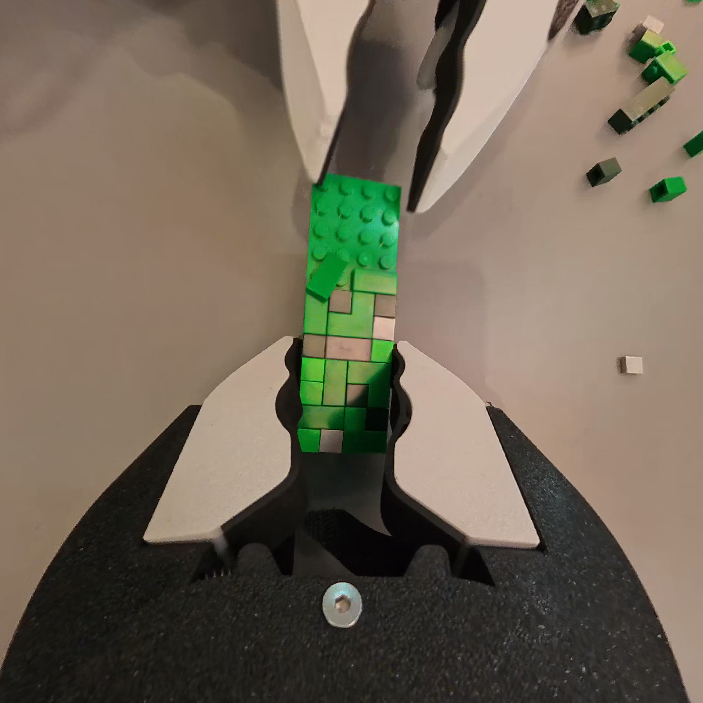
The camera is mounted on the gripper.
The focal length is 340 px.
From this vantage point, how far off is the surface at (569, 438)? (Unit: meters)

0.152 meters.

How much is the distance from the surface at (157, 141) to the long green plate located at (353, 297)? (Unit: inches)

5.2 inches.

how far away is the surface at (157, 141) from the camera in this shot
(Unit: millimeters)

167 millimeters.

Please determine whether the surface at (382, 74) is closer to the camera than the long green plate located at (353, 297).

No.

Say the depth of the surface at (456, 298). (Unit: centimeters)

16.2 centimeters.

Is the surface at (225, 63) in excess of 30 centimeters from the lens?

No.

